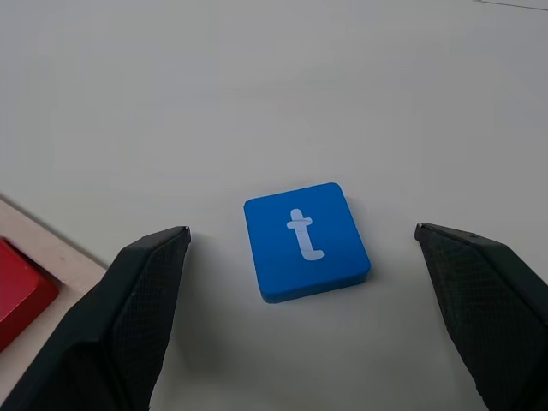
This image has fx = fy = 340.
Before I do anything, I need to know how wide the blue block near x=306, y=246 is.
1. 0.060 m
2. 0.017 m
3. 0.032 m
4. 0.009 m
3.
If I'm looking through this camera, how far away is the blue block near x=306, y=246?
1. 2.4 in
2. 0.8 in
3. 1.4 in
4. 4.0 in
4.
